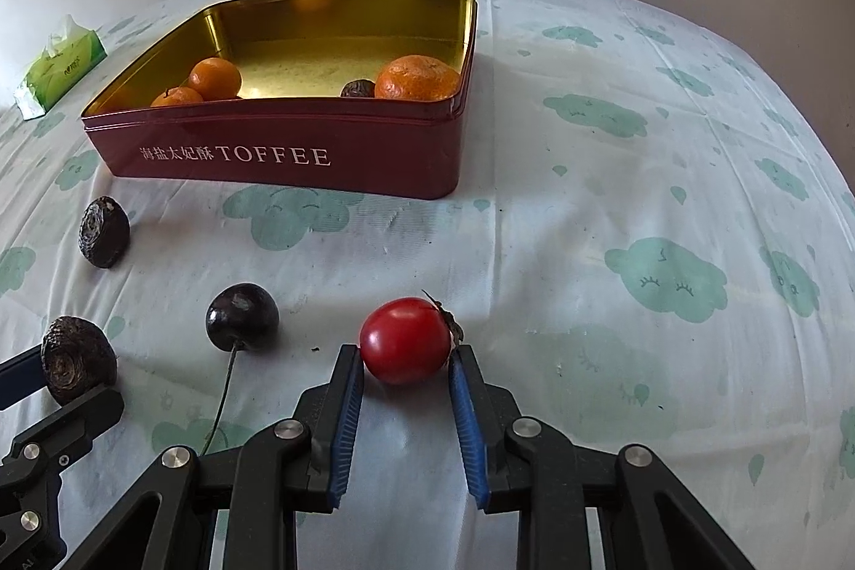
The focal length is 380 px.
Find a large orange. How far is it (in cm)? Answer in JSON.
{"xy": [413, 77], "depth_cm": 15.0}
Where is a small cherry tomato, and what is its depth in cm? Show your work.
Pixel: (404, 338)
Opposite edges: (361, 351), (449, 330)
Span in pixels = sqrt((449 - 361)^2 + (351 - 330)^2) = 90 px
Real span: about 2.8 cm
Distance from the camera = focal length * real span / span in pixels = 380 * 2.8 / 90 = 11.8 cm
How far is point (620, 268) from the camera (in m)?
0.148
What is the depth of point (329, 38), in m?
0.278
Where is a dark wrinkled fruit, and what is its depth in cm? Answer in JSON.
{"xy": [96, 365], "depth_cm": 10.7}
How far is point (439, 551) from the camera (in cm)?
9.3
